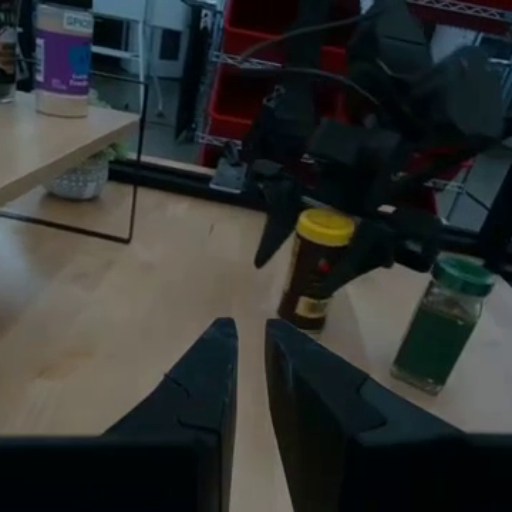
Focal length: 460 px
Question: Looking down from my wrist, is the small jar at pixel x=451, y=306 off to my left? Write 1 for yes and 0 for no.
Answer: 0

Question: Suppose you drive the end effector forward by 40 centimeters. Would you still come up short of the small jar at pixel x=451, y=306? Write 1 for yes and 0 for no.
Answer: 0

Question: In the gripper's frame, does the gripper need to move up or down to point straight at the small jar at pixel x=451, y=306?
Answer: down

